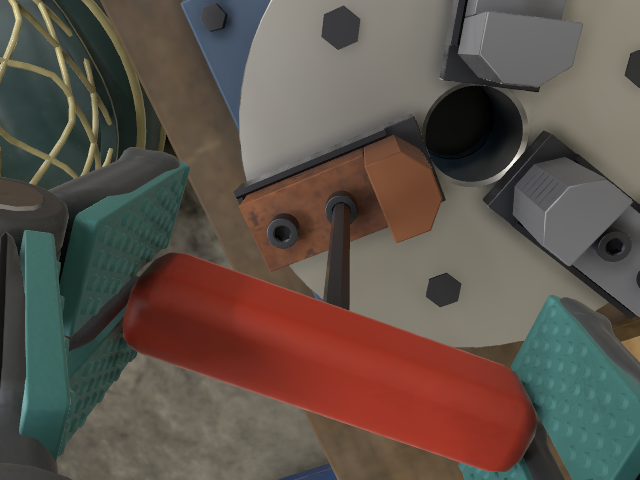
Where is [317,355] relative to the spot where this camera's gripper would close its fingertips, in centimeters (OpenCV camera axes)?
(-0.3, -0.2, -1.7)

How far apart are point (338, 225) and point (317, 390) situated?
0.323 ft

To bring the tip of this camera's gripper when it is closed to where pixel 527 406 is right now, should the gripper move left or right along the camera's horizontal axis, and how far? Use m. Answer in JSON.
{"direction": "right", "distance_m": 0.038}

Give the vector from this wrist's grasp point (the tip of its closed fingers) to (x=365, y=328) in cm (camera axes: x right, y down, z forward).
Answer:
(0.6, -0.5, -0.8)

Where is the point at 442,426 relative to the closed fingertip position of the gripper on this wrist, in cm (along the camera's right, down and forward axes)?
(2.1, 1.3, -1.4)

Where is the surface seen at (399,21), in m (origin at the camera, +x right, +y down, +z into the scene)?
(0.034, -0.092, 0.248)

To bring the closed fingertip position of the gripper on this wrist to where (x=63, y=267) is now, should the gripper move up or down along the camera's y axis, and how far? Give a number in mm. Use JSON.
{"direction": "up", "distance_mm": 19}

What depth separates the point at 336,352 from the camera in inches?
4.35

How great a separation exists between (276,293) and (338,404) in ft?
0.08

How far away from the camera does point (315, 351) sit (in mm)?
110

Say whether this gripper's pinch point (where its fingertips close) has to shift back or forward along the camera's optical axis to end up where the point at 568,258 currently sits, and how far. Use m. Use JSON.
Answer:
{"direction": "forward", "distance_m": 0.090}

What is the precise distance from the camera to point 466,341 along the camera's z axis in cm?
29.2

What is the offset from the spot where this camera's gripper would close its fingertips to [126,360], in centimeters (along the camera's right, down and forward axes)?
(-4.6, 0.4, 0.5)

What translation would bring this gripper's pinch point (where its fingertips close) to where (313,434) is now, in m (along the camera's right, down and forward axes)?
(-0.018, 0.429, 1.235)

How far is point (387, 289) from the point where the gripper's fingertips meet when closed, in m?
0.16

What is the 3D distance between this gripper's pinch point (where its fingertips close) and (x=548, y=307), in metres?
0.05

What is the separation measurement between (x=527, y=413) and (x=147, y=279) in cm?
7.7

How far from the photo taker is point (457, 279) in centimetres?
28.2

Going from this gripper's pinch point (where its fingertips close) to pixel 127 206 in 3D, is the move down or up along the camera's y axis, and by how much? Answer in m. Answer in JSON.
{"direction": "up", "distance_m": 0.029}

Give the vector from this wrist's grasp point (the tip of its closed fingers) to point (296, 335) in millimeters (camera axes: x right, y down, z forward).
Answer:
(-7, -5, -17)
